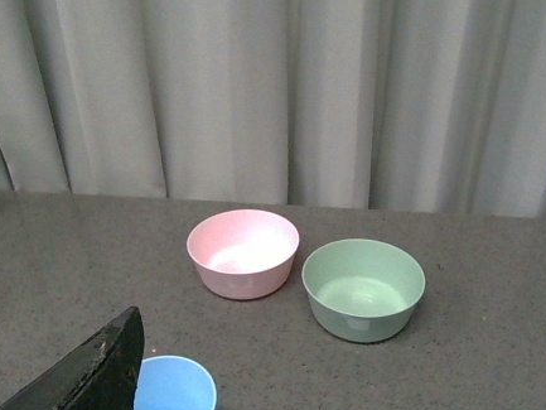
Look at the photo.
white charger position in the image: white charger not found
the round pale green plastic bowl depth value: 20.9 inches
